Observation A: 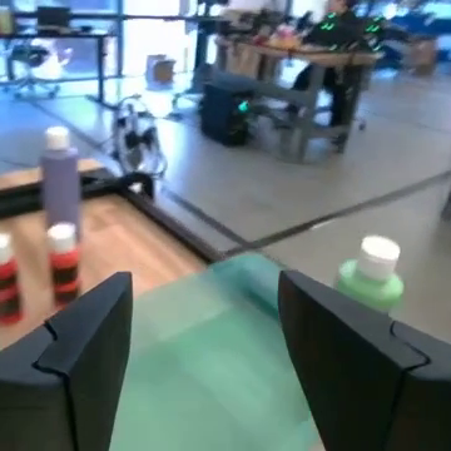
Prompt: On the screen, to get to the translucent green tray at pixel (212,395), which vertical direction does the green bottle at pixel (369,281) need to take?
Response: down

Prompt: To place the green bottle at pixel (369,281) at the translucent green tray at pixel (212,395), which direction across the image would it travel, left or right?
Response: left

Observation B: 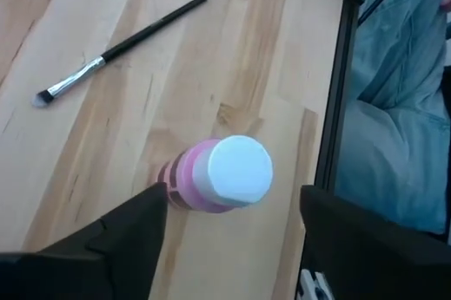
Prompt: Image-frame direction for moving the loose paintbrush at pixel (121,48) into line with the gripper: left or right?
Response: right

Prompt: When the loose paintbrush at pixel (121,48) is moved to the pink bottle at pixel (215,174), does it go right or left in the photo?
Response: right

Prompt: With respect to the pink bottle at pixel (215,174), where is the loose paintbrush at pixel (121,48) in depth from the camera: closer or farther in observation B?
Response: farther

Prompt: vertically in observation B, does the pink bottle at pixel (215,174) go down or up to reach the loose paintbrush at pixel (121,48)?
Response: up

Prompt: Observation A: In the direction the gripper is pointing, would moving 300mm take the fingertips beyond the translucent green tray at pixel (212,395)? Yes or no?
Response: Yes.

